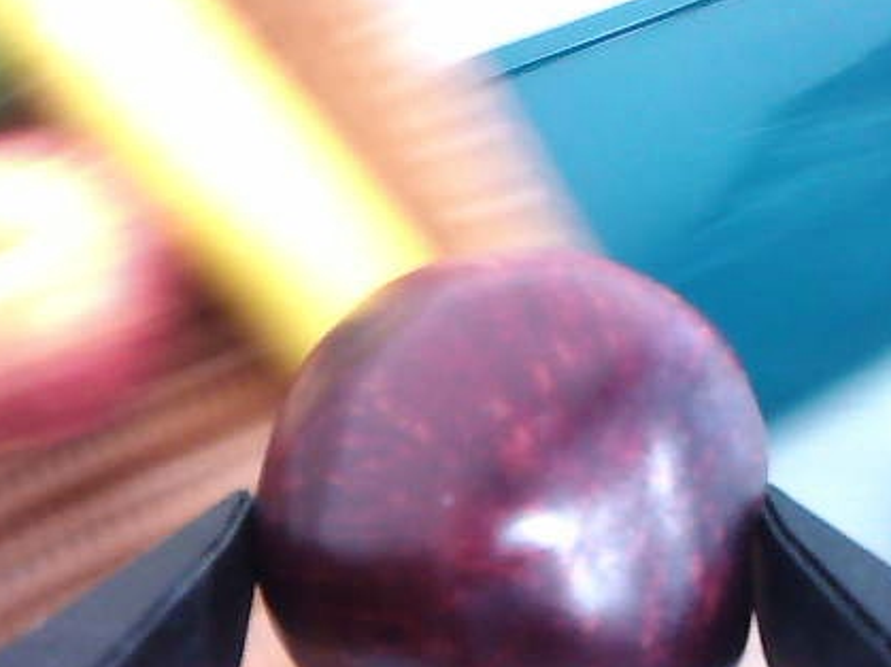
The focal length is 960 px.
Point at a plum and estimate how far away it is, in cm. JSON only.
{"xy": [515, 472], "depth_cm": 9.4}
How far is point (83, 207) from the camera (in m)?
0.209
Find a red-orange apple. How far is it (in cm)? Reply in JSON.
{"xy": [1, 302], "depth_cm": 19.7}
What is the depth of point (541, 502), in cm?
9.3
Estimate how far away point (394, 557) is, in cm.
9.4
